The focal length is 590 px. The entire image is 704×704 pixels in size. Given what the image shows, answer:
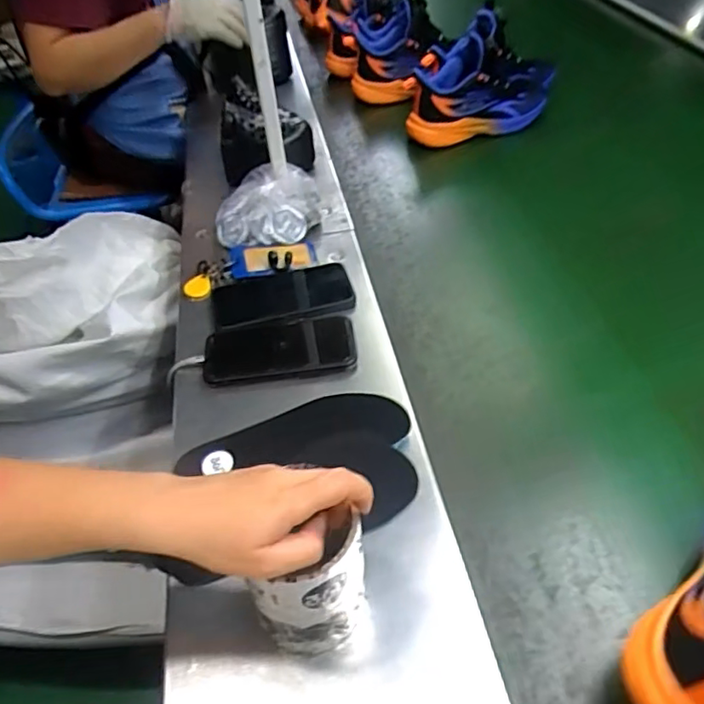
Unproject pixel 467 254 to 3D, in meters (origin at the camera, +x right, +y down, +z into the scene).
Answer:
(0.156, -0.132, 0.798)

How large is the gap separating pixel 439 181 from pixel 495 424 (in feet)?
1.648

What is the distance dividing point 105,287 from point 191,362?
0.374 m

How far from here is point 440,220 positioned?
0.854m

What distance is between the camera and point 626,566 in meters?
0.495

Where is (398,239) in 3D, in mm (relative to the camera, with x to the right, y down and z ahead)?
(66, -158, 832)

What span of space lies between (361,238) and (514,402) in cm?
34.6

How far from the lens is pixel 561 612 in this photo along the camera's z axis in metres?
0.465

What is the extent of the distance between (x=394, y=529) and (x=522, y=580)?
109mm

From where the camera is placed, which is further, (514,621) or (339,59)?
(339,59)

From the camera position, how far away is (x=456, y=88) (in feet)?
3.183

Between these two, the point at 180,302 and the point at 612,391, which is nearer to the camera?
the point at 612,391

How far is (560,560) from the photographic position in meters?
0.491

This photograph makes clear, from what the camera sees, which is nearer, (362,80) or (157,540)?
(157,540)

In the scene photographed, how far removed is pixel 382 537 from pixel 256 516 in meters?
0.185

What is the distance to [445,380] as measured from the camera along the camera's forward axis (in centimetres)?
63.7

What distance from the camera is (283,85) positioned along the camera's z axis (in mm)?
1219

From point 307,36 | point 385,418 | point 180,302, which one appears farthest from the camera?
point 307,36

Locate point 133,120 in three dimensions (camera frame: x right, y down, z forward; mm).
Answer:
(-436, -461, 1166)

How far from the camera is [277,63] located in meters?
1.220

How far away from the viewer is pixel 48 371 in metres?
0.797

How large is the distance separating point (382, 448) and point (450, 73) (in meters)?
0.739

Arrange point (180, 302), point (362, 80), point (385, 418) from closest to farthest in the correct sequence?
point (385, 418) < point (180, 302) < point (362, 80)
